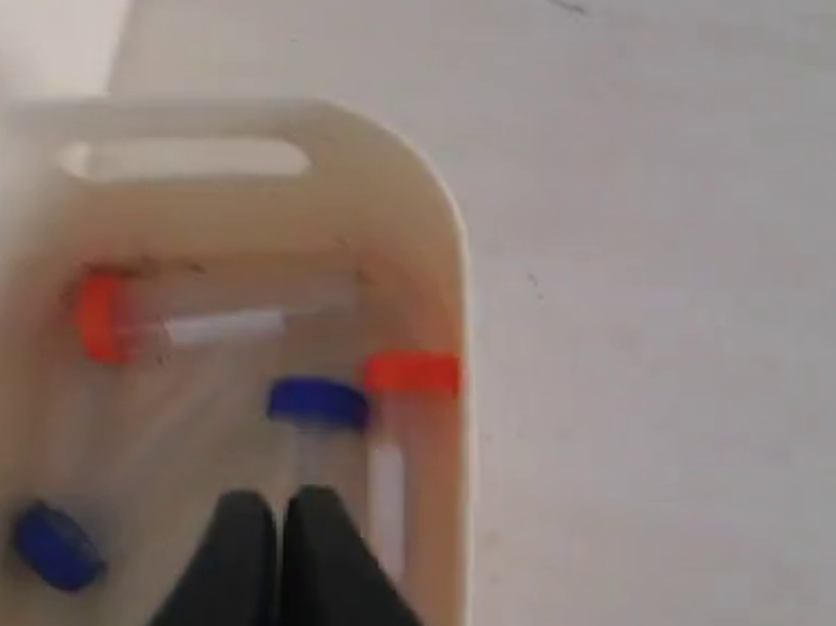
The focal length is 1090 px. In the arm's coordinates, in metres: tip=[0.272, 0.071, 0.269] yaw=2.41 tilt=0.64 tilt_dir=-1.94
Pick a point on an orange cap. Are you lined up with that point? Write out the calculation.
Orange cap: at (100, 297)
Spot straight below the gripper: (461, 554)
Offset right in the image ≈ -0.130 m
Offset up in the image ≈ 0.089 m
Image right, in the arm's axes = (cos(yaw), sin(yaw)) = (cos(2.41), sin(2.41)) = (-0.744, 0.668)
Image up, in the arm's axes = (-sin(yaw), cos(yaw)) = (-0.668, -0.744)
Move = offset right × image right + offset up × image up = -0.130 × (-0.744, 0.668) + 0.089 × (-0.668, -0.744) = (0.037, -0.153) m
New position = tip + move = (0.272, 0.071) + (0.037, -0.153) = (0.309, -0.082) m
Length of the move = √(0.037² + (-0.153)²) = 0.157 m
Lined up (within 0.02 m)? 0.157 ≥ 0.02, so no
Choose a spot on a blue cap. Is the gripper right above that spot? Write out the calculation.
Blue cap: at (301, 401)
Spot straight below the gripper: (461, 554)
Offset right in the image ≈ -0.053 m
Offset up in the image ≈ 0.050 m
Image right, in the arm's axes = (cos(yaw), sin(yaw)) = (cos(2.41), sin(2.41)) = (-0.744, 0.668)
Image up, in the arm's axes = (-sin(yaw), cos(yaw)) = (-0.668, -0.744)
Move = offset right × image right + offset up × image up = -0.053 × (-0.744, 0.668) + 0.050 × (-0.668, -0.744) = (0.006, -0.073) m
New position = tip + move = (0.272, 0.071) + (0.006, -0.073) = (0.278, -0.002) m
Length of the move = √(0.006² + (-0.073)²) = 0.073 m
Lined up (within 0.02 m)? 0.073 ≥ 0.02, so no
